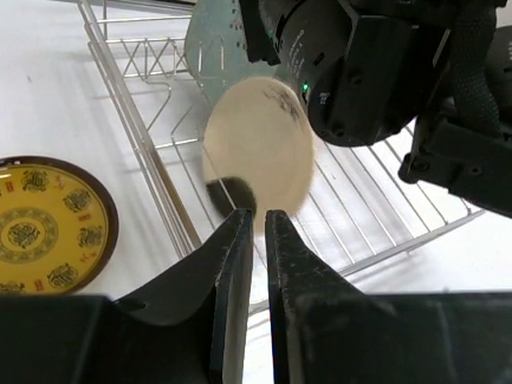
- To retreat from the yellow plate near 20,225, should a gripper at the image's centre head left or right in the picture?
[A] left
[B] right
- B
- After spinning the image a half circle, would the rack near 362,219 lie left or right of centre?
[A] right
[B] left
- B
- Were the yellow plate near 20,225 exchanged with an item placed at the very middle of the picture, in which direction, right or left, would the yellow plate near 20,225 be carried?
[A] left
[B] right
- B
